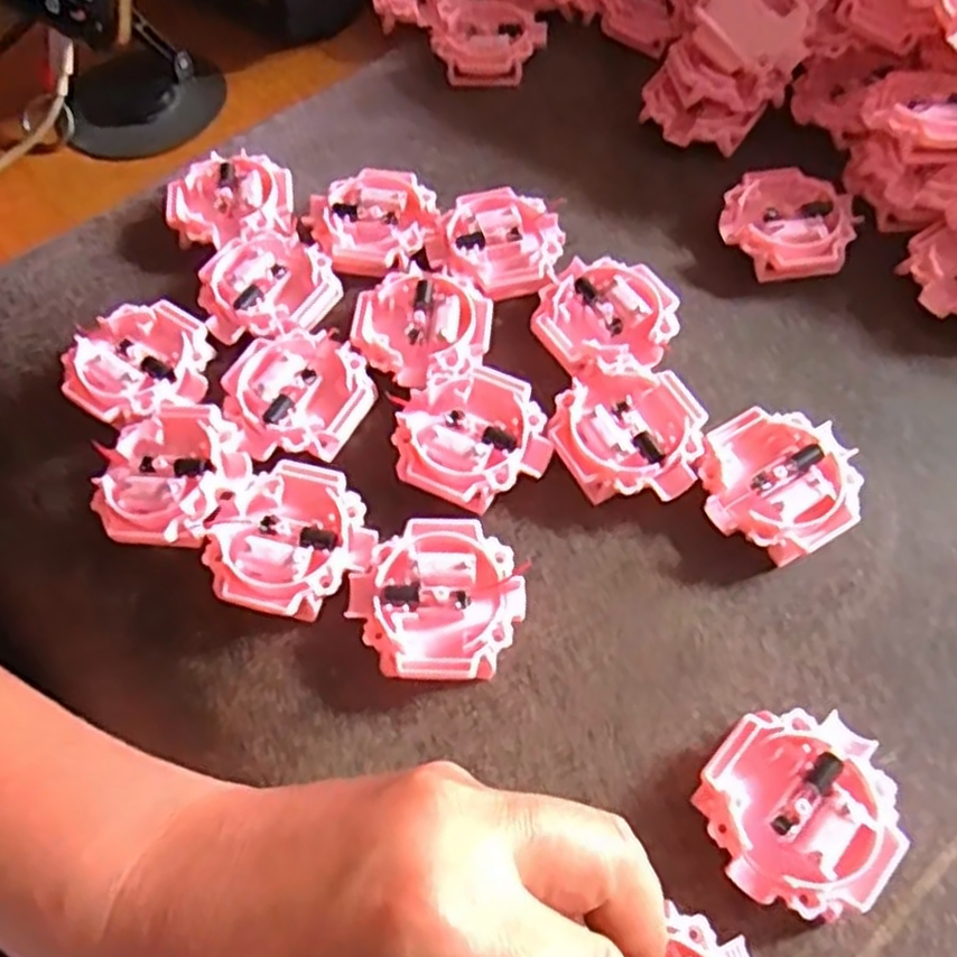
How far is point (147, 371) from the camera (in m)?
0.310
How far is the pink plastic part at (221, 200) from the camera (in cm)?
36.2
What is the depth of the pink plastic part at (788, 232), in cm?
34.8
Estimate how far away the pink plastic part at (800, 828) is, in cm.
23.8
